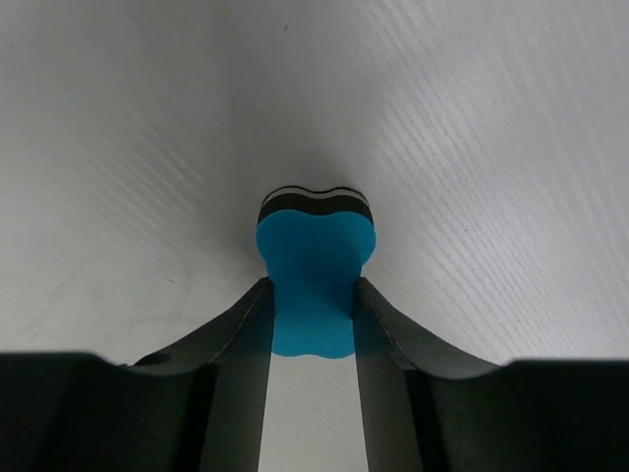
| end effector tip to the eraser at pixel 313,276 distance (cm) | 1.3 |
